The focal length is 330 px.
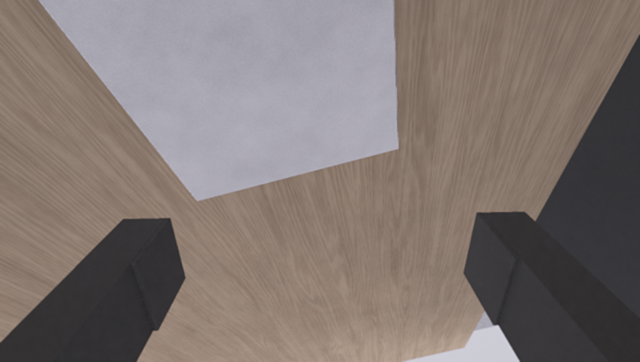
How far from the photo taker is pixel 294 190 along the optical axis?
243 mm

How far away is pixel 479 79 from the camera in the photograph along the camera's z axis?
0.647ft

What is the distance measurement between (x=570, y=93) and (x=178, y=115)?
0.792 ft

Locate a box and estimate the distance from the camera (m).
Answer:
(245, 81), 0.149 m

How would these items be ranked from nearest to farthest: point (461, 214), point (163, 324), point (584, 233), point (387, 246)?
point (461, 214) < point (387, 246) < point (163, 324) < point (584, 233)

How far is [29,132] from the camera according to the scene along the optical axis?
0.576 feet

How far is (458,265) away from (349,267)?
0.450 ft

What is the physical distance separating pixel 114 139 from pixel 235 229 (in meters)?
0.111

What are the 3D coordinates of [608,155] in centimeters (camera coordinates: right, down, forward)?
(50.5, -4.4, 57.8)

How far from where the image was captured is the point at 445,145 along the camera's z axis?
234mm

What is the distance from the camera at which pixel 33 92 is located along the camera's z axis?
0.161 m

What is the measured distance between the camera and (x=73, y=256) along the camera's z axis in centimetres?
25.7

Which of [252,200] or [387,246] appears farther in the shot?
[387,246]

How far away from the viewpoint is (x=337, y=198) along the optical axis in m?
0.258

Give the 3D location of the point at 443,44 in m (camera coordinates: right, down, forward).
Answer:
(0.066, -0.073, 0.177)

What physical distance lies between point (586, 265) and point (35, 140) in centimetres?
90.4

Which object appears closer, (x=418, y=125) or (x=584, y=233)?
(x=418, y=125)

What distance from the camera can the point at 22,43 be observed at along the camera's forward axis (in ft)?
0.474
